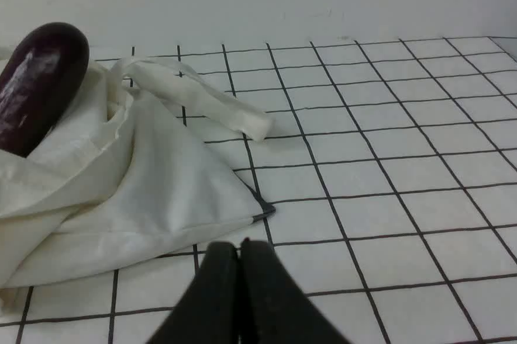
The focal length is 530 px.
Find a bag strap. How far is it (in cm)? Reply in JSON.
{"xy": [152, 71], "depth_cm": 48.3}
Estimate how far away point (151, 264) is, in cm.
34.4
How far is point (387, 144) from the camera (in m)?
0.448
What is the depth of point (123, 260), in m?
0.322
